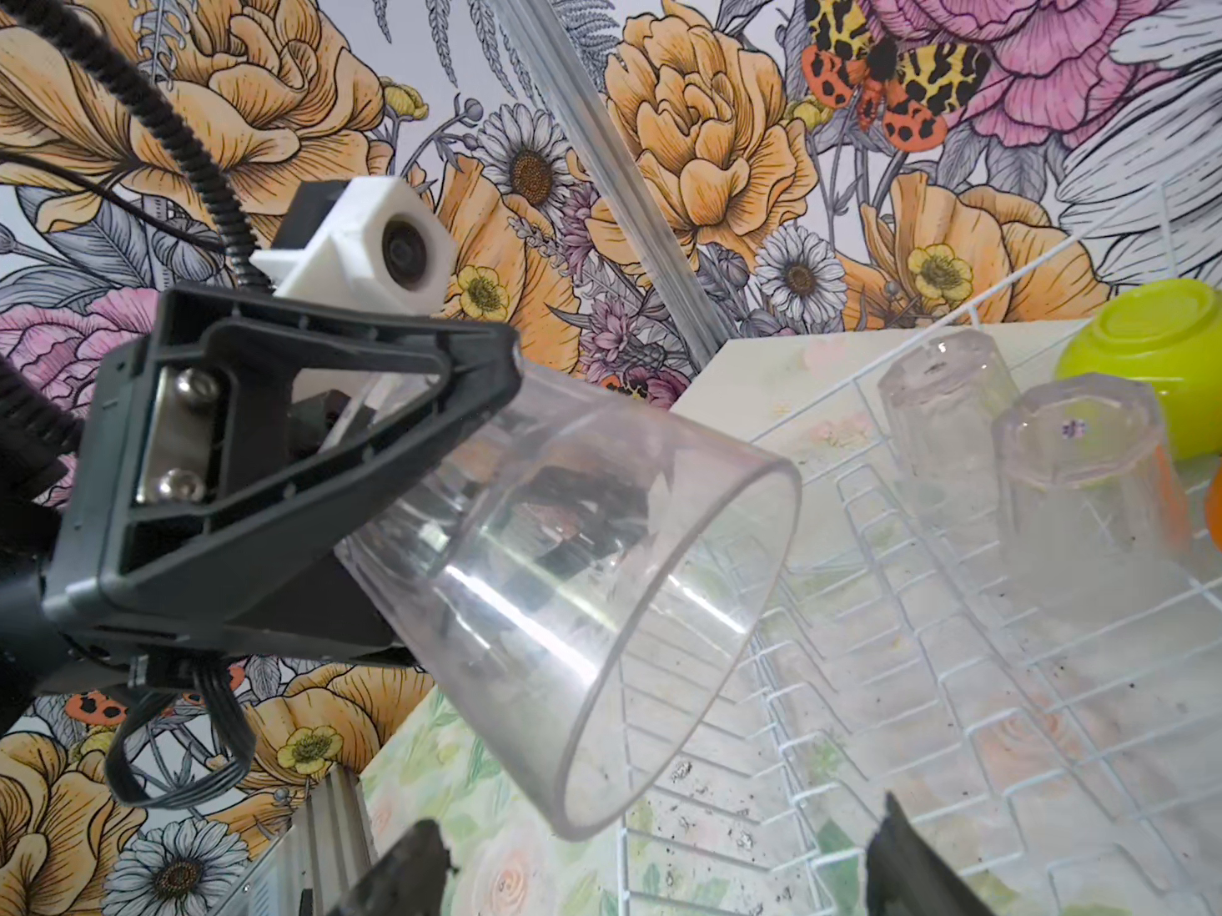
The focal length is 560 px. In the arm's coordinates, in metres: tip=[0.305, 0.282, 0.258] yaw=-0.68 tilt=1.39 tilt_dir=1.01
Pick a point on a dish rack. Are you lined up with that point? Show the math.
Dish rack: at (1185, 780)
Going straight down, the gripper lands: below the image
Error right in the image ≈ 0.125 m
Error up in the image ≈ 0.083 m
Image right, in the arm's axes = (cos(yaw), sin(yaw)) = (cos(-0.68), sin(-0.68)) = (0.778, -0.629)
Image up, in the arm's axes = (-sin(yaw), cos(yaw)) = (0.629, 0.778)
Move = error right · image right + error up · image up = 0.125 · (0.778, -0.629) + 0.083 · (0.629, 0.778) = (0.149, -0.014) m
Goal = tip + move = (0.305, 0.282) + (0.149, -0.014) = (0.454, 0.268) m
Length of the move = √(0.149² + (-0.014)²) = 0.150 m
Lined up (within 0.02 m)? 0.150 ≥ 0.02, so no
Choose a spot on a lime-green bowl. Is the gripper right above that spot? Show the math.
Lime-green bowl: at (1174, 335)
Going straight down, the gripper lands: below the image
Error right in the image ≈ 0.228 m
Error up in the image ≈ 0.246 m
Image right, in the arm's axes = (cos(yaw), sin(yaw)) = (cos(-0.68), sin(-0.68)) = (0.778, -0.629)
Image up, in the arm's axes = (-sin(yaw), cos(yaw)) = (0.629, 0.778)
Move = error right · image right + error up · image up = 0.228 · (0.778, -0.629) + 0.246 · (0.629, 0.778) = (0.332, 0.048) m
Goal = tip + move = (0.305, 0.282) + (0.332, 0.048) = (0.637, 0.330) m
Length of the move = √(0.332² + 0.048²) = 0.335 m
Lined up (within 0.02 m)? 0.335 ≥ 0.02, so no
